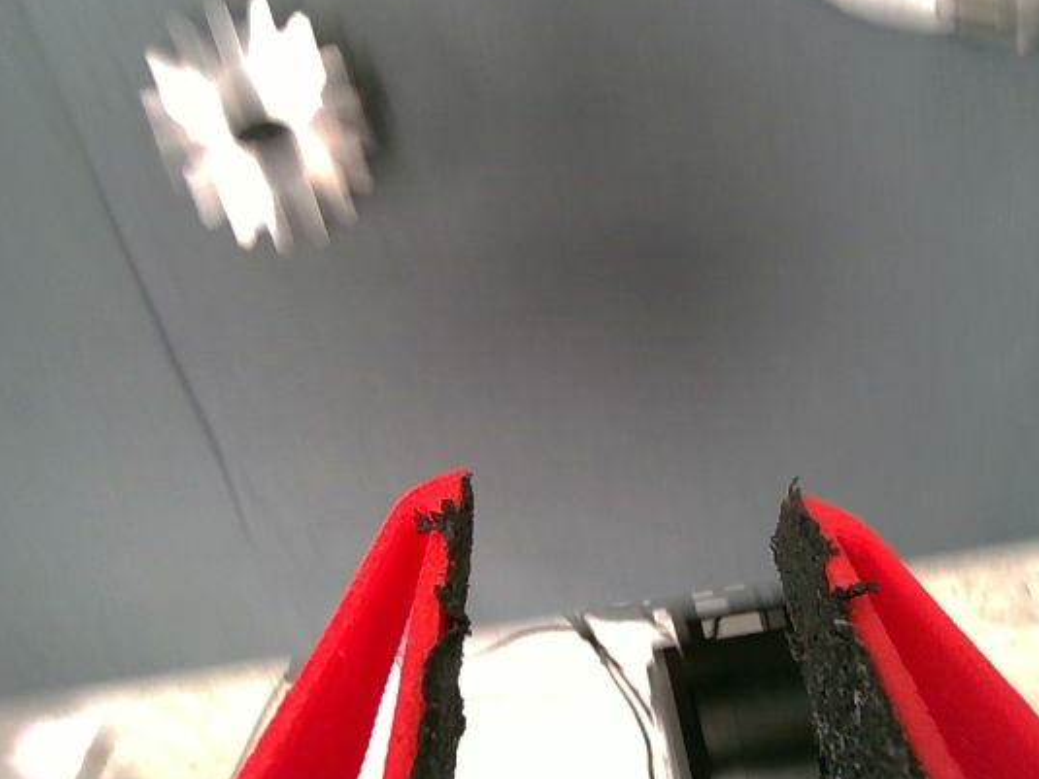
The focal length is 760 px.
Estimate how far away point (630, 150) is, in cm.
21.8
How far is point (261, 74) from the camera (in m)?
0.189
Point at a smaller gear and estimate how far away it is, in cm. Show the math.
Position in the image: (255, 105)
Opposite edges: (163, 158), (353, 84)
Apparent size = √((353 - 163)² + (158 - 84)²) = 204 px
Physical size ≈ 5.7 cm
Distance = focal length × physical size / apparent size = 760 × 5.7 / 204 = 21.2 cm
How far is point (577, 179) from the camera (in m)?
0.221
